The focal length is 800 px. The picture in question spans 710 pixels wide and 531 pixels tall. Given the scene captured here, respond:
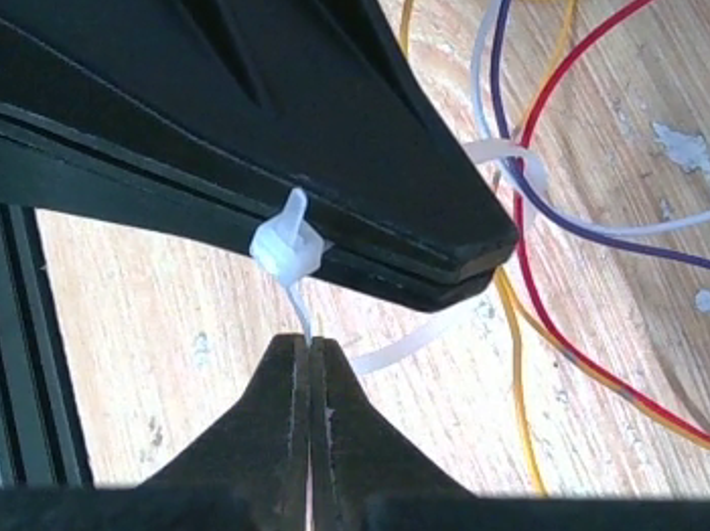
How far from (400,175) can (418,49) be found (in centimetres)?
13.5

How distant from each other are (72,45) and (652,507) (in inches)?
3.59

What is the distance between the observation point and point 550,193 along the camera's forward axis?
0.671ft

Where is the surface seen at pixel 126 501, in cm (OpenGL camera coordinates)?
(-1.0, -1.1, -3.6)

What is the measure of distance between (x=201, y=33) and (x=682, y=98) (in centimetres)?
12.2

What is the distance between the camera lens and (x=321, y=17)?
122mm

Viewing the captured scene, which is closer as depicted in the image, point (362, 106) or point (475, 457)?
point (362, 106)

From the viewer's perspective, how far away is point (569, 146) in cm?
20.2

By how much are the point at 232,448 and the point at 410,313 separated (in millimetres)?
144

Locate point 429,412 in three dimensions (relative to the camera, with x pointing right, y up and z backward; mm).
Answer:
(20, -41, -222)

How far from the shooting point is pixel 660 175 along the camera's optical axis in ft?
0.616

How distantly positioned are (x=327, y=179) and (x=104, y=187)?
3.3 centimetres

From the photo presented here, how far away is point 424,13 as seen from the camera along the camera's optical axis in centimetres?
23.2

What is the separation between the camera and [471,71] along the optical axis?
22.1cm

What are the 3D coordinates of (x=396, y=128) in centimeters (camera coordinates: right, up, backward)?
(0.6, 1.9, -11.3)

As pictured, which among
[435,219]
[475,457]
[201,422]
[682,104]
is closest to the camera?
[435,219]

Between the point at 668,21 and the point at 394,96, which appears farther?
the point at 668,21

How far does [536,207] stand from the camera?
0.676 feet

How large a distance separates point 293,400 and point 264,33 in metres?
0.053

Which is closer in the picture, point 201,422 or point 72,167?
point 72,167

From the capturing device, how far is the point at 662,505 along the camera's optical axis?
3.3cm

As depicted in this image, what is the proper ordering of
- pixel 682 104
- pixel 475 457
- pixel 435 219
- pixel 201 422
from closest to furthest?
pixel 435 219 → pixel 682 104 → pixel 475 457 → pixel 201 422

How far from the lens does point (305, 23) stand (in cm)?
12.1
